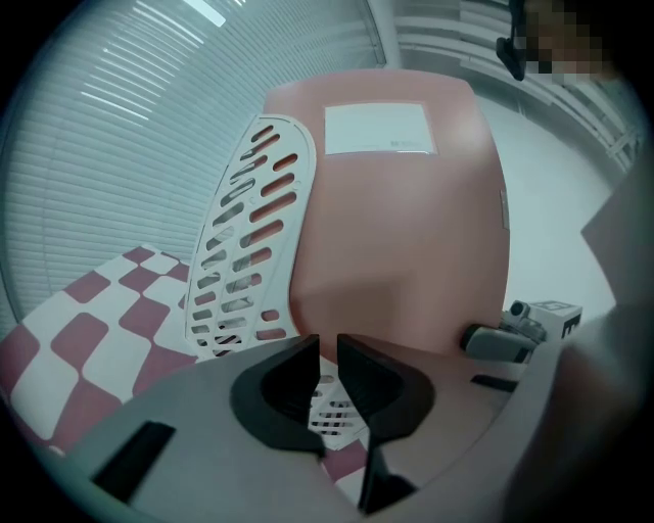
How far back from the lens is the white file holder seen at 245,235?
Answer:
5.0 inches or so.
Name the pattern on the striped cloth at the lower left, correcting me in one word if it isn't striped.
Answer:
Checkered
Let me know the depth of the white label seen at 379,130.
Answer:
Roughly 4.0 inches from the viewpoint.
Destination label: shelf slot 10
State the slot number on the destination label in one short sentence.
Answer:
The destination label gives slot 10.
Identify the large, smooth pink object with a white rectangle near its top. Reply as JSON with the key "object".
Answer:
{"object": "folder"}
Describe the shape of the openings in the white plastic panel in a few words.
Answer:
Elongated slots with rounded ends
